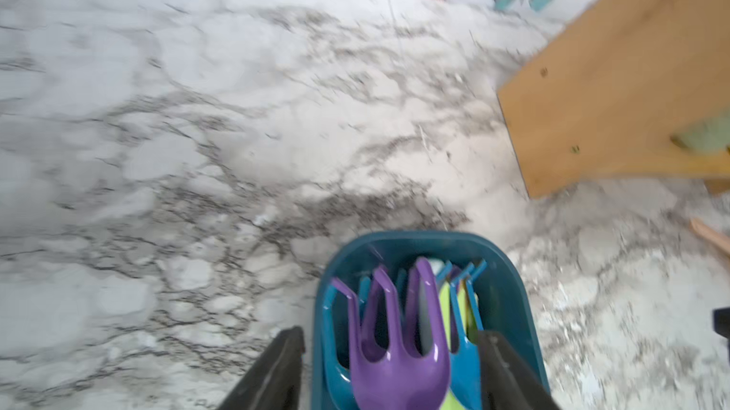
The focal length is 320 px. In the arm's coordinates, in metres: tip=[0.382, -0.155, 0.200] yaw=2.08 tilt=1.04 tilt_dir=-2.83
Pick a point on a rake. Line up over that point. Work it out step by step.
Rake: pixel (400, 374)
Where the gripper would land: (322, 359)
Error right in the picture ≈ 0.050 m
Error up in the picture ≈ -0.007 m
Picture right, in the arm's axes = (cos(yaw), sin(yaw)) = (cos(2.08), sin(2.08)) = (-0.487, 0.873)
Picture up, in the arm's axes = (-sin(yaw), cos(yaw)) = (-0.873, -0.487)
Move = error right × picture right + error up × picture up = 0.050 × (-0.487, 0.873) + (-0.007) × (-0.873, -0.487) = (-0.018, 0.047) m
Target = tip + move = (0.382, -0.155) + (-0.018, 0.047) = (0.364, -0.108) m
Length of the move = √((-0.018)² + 0.047²) = 0.050 m
Already lined up (within 0.02 m)? 0.050 ≥ 0.02, so no
